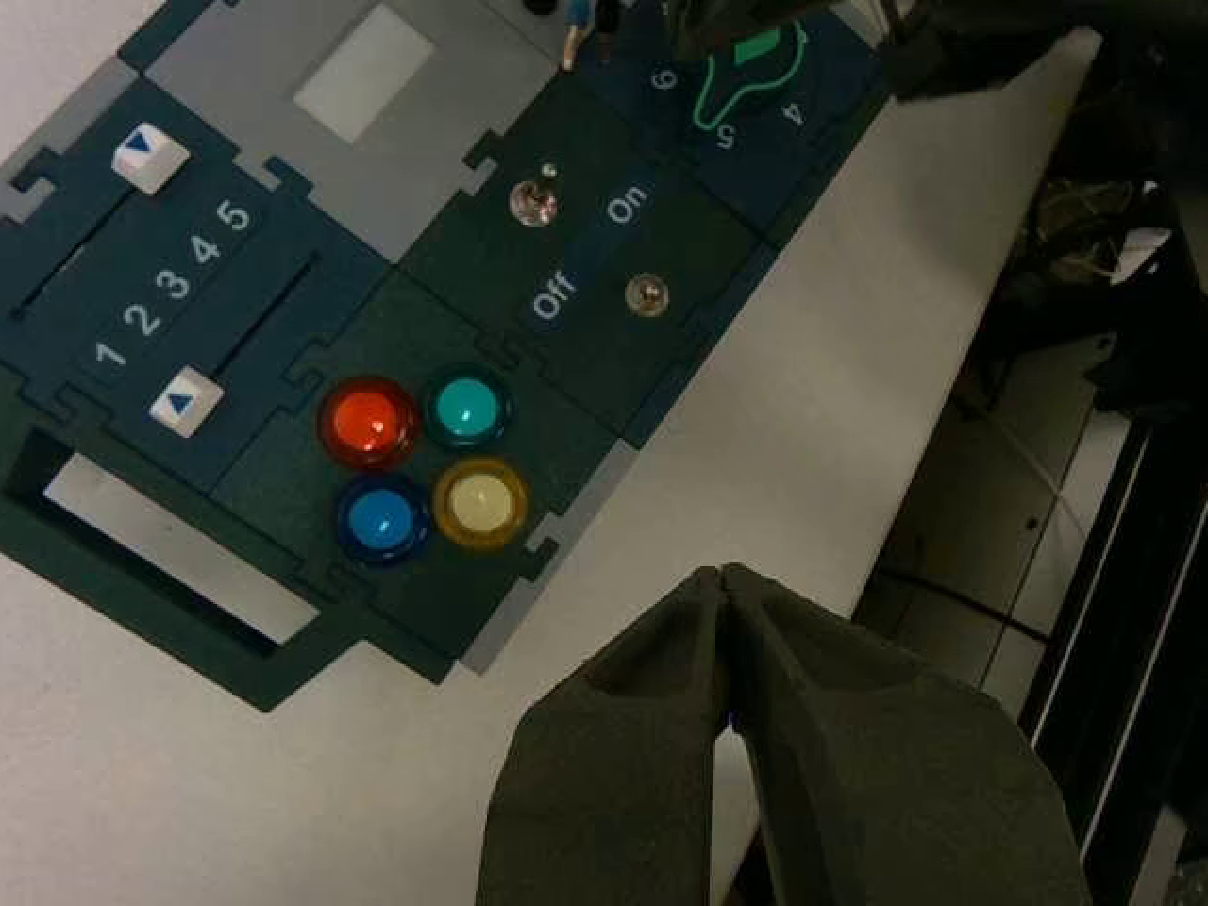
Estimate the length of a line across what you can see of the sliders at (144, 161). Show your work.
Actual span: about 1.9 cm
Edge pixels: (129, 179), (169, 134)
Apparent span = sqrt((169 - 129)^2 + (179 - 134)^2) = 60 px
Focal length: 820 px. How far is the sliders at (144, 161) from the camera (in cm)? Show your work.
Distance from the camera = focal length * actual span / apparent span = 820 * 1.9 / 60 = 26.0 cm
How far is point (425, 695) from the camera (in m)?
0.368
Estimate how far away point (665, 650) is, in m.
0.101
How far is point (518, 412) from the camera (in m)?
0.298
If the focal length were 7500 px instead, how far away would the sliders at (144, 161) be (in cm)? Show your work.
Distance from the camera = focal length * actual span / apparent span = 7500 * 1.9 / 60 = 237.5 cm
